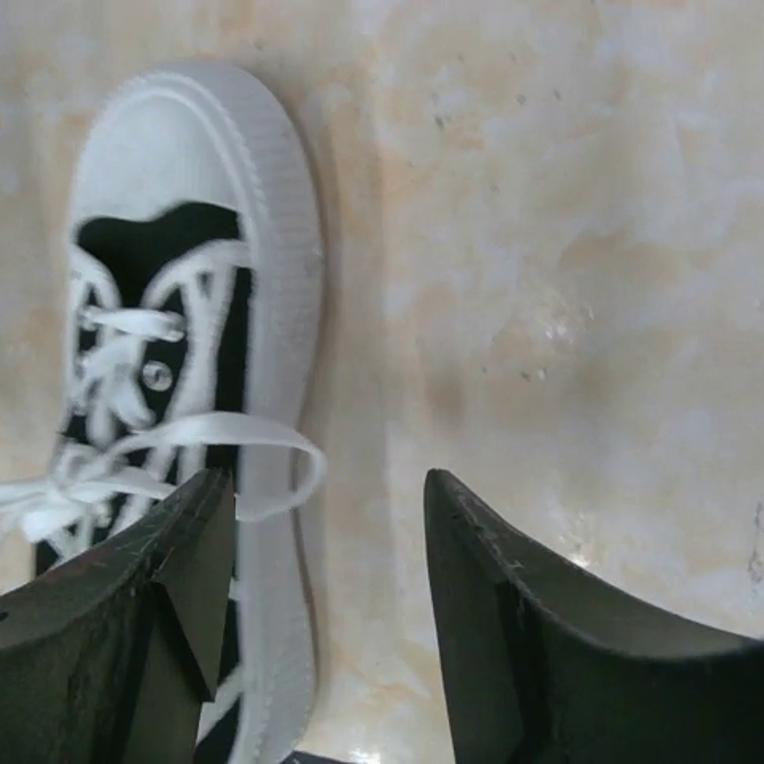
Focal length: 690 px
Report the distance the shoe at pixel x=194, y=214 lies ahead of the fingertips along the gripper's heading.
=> about 90 mm
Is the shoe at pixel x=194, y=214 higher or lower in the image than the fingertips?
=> higher
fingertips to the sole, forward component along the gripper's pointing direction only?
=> about 110 mm
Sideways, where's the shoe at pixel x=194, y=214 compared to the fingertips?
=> left 40 mm
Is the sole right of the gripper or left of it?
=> left
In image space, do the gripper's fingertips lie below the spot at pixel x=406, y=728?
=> no
